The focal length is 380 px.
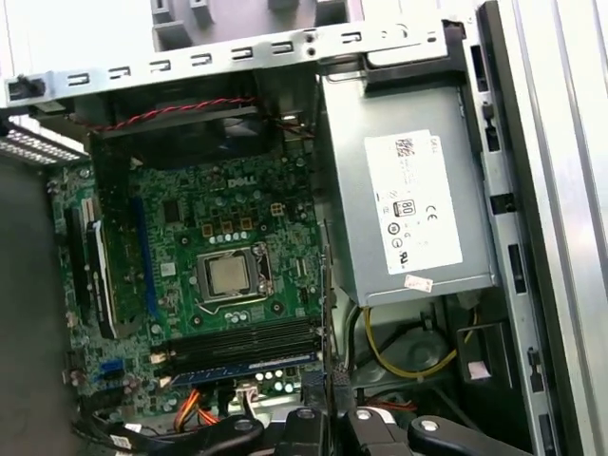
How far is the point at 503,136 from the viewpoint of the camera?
0.204 m

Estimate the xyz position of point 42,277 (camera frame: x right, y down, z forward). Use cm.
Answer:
(-22.8, 4.0, 32.8)

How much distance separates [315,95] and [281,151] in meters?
0.110

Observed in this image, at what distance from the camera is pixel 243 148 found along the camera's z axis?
0.288 metres

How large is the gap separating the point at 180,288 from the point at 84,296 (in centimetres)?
8.8

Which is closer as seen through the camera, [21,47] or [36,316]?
[36,316]

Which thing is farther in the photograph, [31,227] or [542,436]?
[31,227]

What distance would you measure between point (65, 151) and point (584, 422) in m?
0.406

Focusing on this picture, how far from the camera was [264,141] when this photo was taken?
0.916 ft

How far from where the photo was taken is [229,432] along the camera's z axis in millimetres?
102

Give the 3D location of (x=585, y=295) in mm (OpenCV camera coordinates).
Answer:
(147, 33, 193)

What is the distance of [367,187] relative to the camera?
213 millimetres

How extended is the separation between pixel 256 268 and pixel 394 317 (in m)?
0.139

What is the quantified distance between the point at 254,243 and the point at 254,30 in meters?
0.207

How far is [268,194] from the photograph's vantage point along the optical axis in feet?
1.144

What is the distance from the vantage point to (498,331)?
0.211 metres

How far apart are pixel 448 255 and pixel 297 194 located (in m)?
0.173

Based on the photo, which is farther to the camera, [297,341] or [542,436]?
[297,341]

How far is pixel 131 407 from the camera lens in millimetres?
338

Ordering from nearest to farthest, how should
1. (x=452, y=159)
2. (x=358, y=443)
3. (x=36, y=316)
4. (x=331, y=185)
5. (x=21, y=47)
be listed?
(x=358, y=443) → (x=452, y=159) → (x=331, y=185) → (x=36, y=316) → (x=21, y=47)

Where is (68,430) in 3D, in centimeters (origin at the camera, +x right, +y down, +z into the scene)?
(-20.4, 17.4, 32.6)

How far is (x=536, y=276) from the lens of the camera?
0.201m

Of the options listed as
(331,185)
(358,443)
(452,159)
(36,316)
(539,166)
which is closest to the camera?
(358,443)
